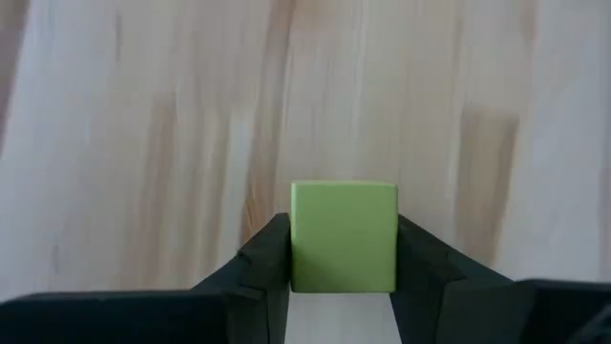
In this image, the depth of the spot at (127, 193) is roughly 116 mm.
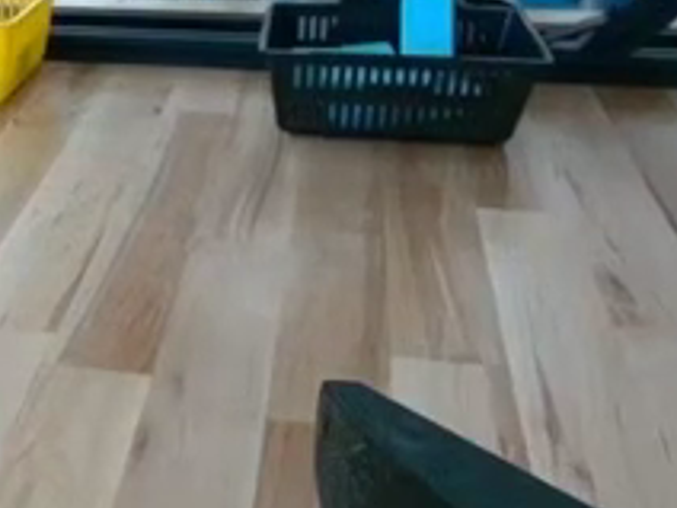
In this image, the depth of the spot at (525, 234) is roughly 519 mm.
